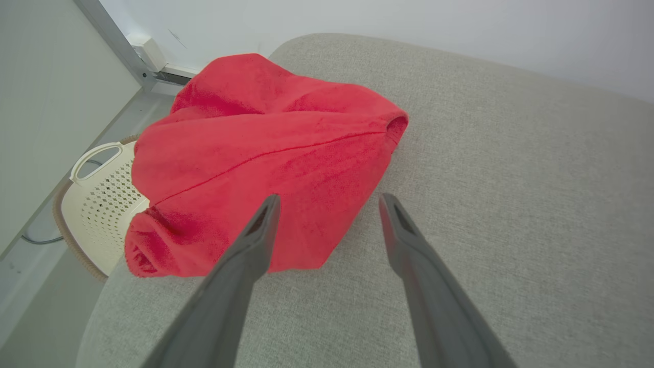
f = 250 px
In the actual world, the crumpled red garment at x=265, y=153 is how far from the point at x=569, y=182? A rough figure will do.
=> 28 cm
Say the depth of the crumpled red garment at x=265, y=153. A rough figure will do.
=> 17 cm
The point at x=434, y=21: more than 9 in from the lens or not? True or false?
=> true
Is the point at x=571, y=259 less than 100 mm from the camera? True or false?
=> false
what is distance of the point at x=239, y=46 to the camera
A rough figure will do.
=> 59 cm
